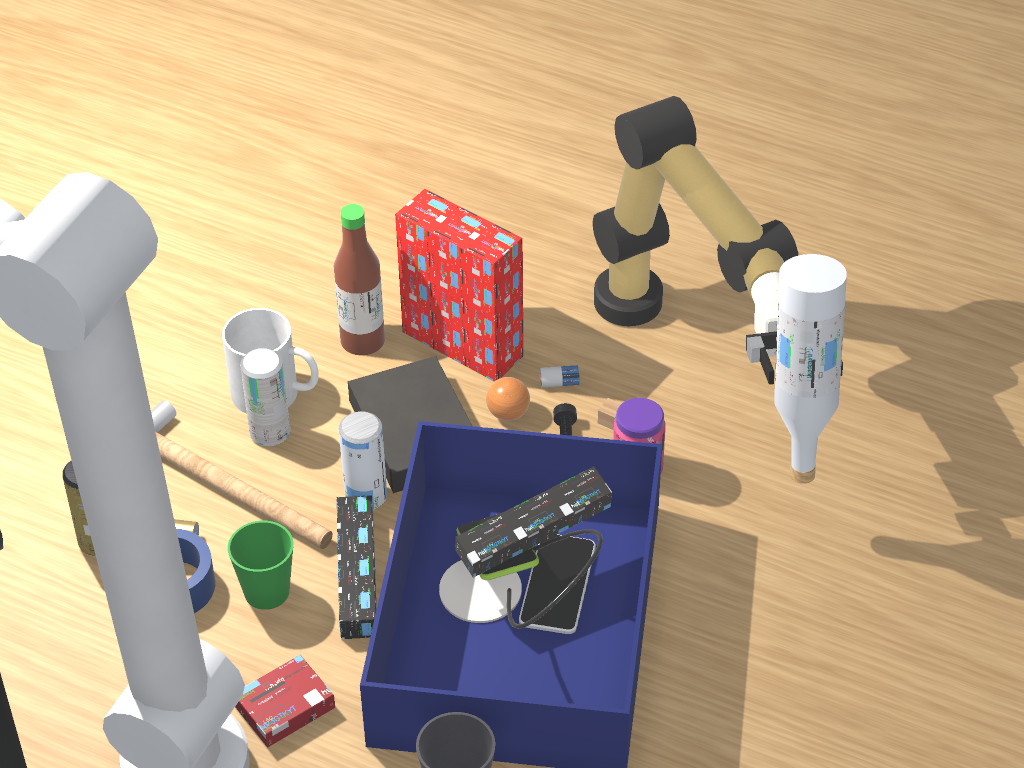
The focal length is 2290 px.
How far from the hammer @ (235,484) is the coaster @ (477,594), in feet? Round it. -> 1
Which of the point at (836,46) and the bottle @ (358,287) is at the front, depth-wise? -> bottle @ (358,287)
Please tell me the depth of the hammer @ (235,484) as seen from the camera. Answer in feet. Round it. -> 9
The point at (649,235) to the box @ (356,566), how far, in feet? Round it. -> 2
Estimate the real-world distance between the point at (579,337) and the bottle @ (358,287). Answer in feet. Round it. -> 1
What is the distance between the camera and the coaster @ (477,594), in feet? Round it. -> 9
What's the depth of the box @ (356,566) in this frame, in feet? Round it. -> 9
